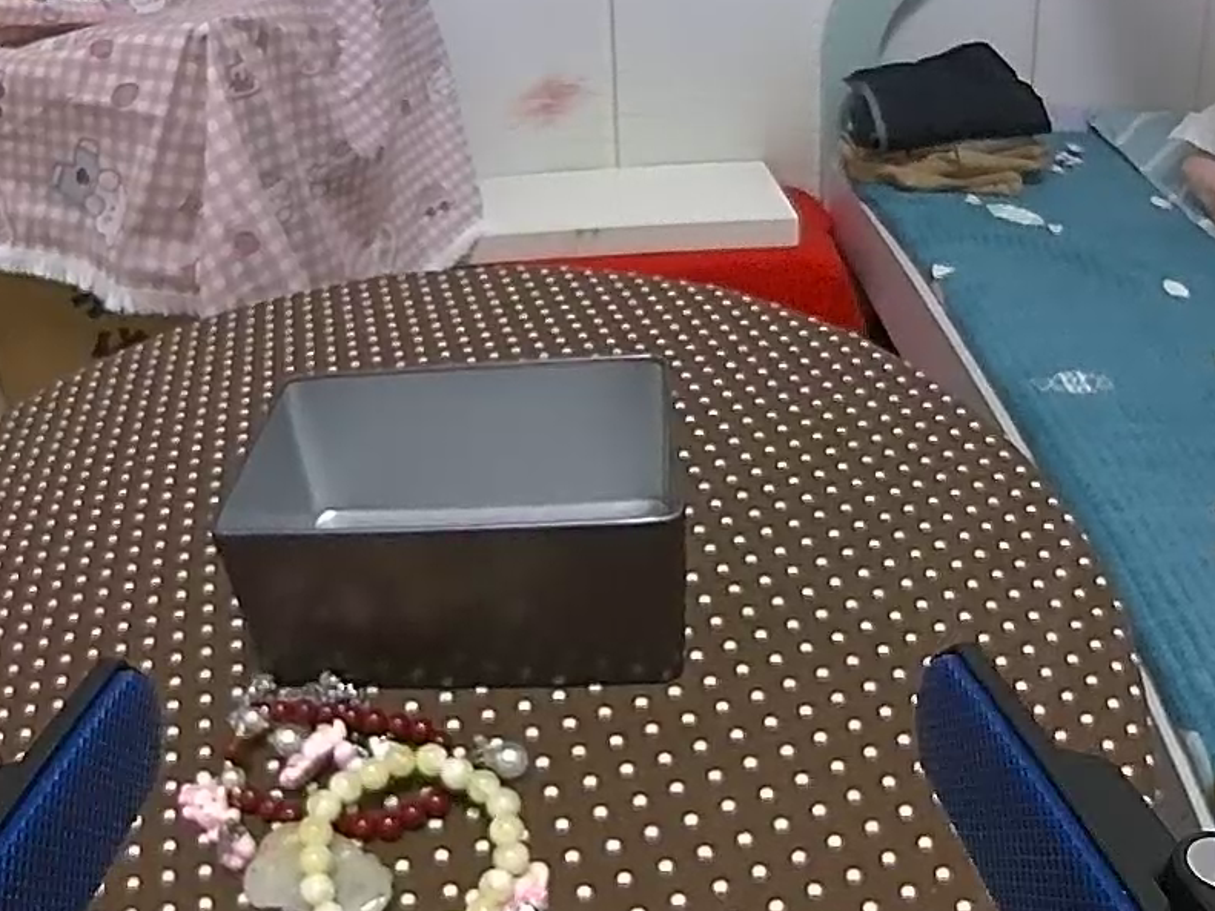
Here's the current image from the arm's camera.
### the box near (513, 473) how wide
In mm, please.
140 millimeters

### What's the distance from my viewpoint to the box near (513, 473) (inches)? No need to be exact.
15 inches

